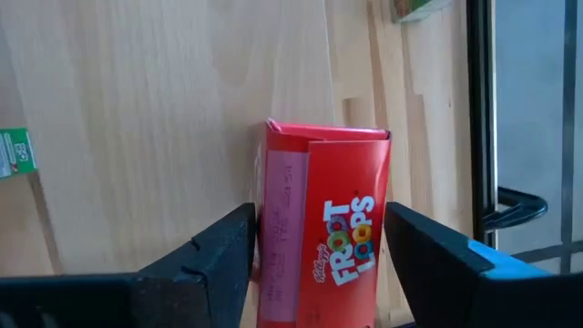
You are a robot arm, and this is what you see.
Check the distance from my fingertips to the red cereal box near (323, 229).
around 1.7 cm
